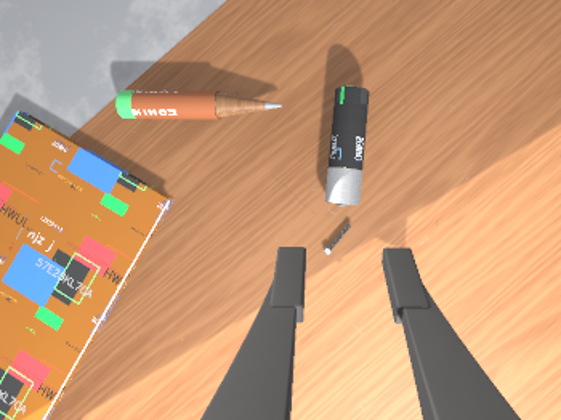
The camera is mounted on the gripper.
> Determine the vertical component, in the gripper camera image, of the marker's offset from the gripper's pointing line. No need to be exact.
2 cm up
> Determine the vertical component, in the gripper camera image, of the book's offset from the gripper's pointing line. No need to be exact.
7 cm down
> Determine the vertical component, in the gripper camera image, of the surface at x=122, y=87's offset from the gripper's pointing line. No need to be exact.
3 cm up
